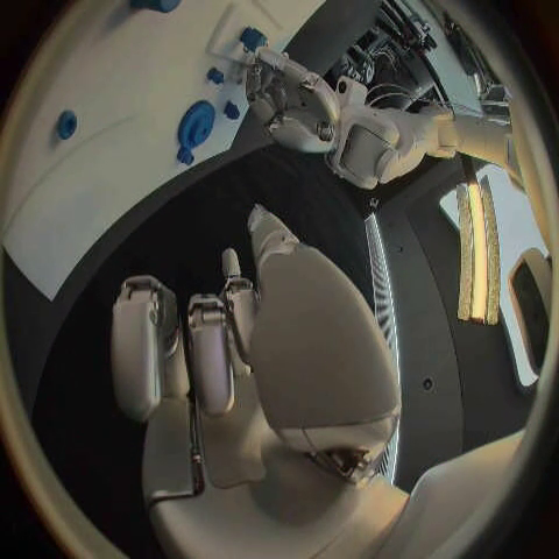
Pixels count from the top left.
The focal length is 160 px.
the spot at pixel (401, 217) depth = 185.9 centimetres
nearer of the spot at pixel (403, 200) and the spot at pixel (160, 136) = The spot at pixel (160, 136)
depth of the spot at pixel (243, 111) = 24.7 centimetres
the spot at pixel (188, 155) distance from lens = 18.6 centimetres
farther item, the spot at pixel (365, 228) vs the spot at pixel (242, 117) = The spot at pixel (365, 228)
